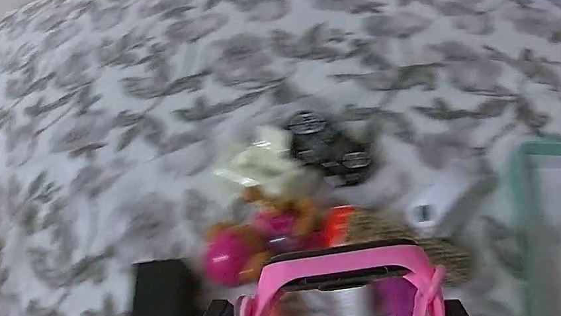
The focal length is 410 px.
Would cropping away the right half of this picture keep the black box at column 161, row 299 in view?
Yes.
If a robot misplaced the pink toy onto the black toy car's location, which direction in the image fixes it, right or left?
Left.
If a visual-servo error is the black toy car's pixel position minus the pink toy's, does the x part of that error point left or right?
Right.
Scanning upward from the bottom edge of the image, which of the pink toy or the black toy car do you hit last?
The black toy car.
